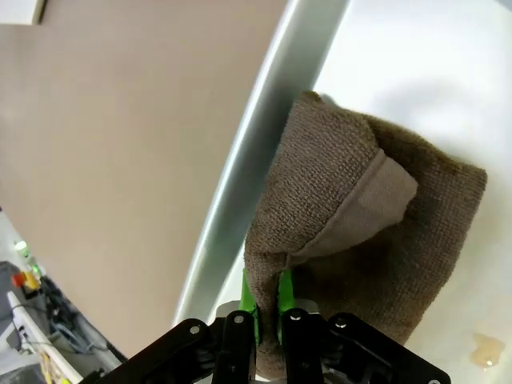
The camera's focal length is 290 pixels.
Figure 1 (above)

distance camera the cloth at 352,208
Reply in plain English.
Its depth is about 4.1 inches.

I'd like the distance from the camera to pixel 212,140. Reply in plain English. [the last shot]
Maybe 6.5 inches.

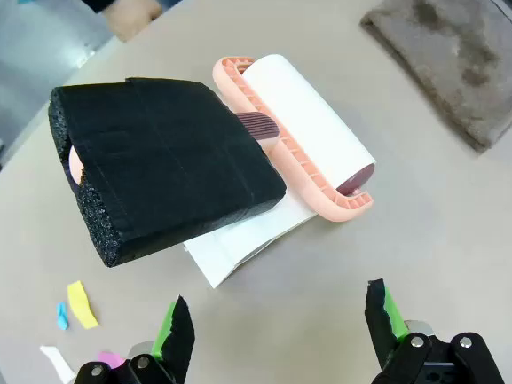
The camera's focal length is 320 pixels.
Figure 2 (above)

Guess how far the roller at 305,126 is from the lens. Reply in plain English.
It's roughly 7.5 inches from the lens.

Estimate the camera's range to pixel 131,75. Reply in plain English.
11.5 inches from the camera.

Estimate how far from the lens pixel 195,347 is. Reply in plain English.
About 9.3 inches from the camera.

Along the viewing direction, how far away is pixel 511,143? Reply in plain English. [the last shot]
The camera is 8.6 inches from pixel 511,143.

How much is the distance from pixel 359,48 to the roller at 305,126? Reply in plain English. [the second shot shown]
Straight line: 4.9 inches.

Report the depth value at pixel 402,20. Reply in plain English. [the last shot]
Somewhere near 9.5 inches.

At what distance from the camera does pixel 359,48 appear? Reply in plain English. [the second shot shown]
The depth is 10.1 inches.

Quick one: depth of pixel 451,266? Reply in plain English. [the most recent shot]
Roughly 8.4 inches from the viewpoint.

